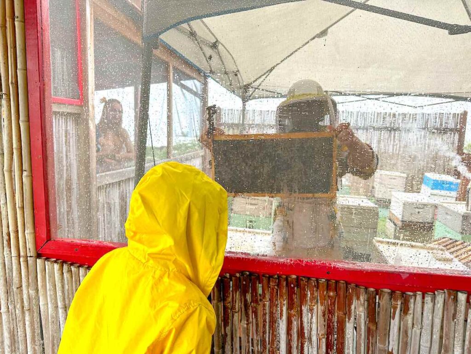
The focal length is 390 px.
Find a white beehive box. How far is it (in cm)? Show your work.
Location: (412, 208)
Opposite edges: (391, 202), (434, 213)
Span in the image = sqrt((434 - 391)^2 + (213 - 202)^2) = 44 px
Physical span ≈ 43.5 cm
Distance = focal length * physical span / span in the image = 390 * 43.5 / 44 = 385.6 cm
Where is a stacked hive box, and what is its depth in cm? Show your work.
Location: (357, 226)
Opposite edges: (355, 196), (360, 260)
Span in the image = sqrt((360 - 355)^2 + (260 - 196)^2) = 64 px
Physical span ≈ 63.8 cm
Distance = focal length * physical span / span in the image = 390 * 63.8 / 64 = 388.8 cm
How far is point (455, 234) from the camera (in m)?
3.626
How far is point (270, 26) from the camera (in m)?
3.884
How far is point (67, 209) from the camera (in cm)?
463.1
